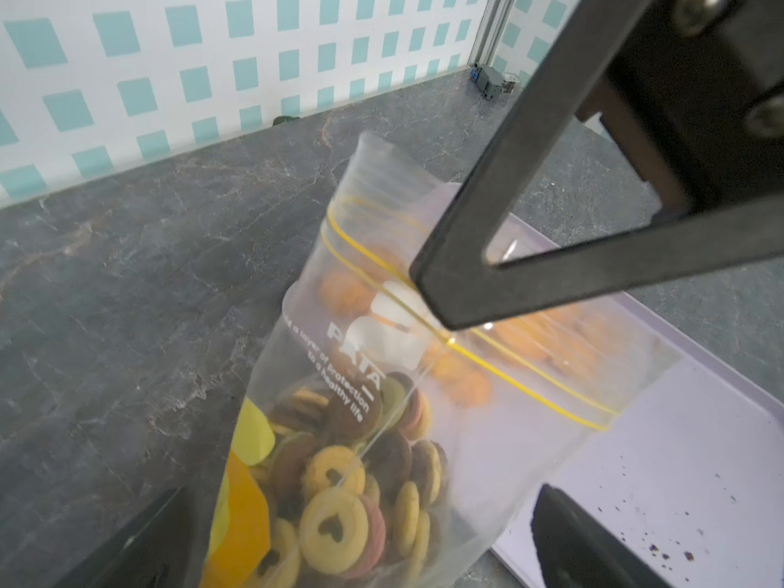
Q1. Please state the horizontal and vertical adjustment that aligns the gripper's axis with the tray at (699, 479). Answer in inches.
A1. Move the gripper 9.7 in right and 5.3 in down.

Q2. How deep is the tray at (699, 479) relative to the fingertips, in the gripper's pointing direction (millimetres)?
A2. Roughly 118 mm ahead of the tips.

